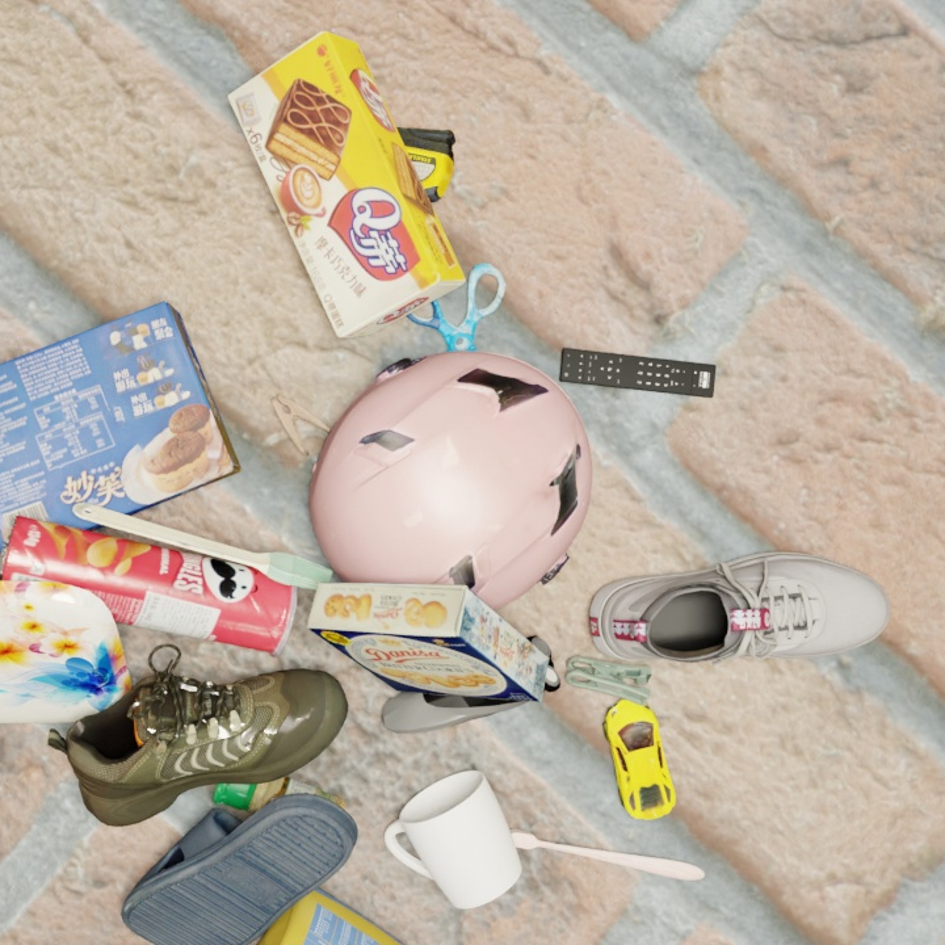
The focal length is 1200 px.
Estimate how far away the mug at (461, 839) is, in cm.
103.3
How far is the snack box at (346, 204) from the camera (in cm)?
102.3
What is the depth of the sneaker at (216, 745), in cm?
97.8
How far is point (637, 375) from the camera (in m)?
1.077
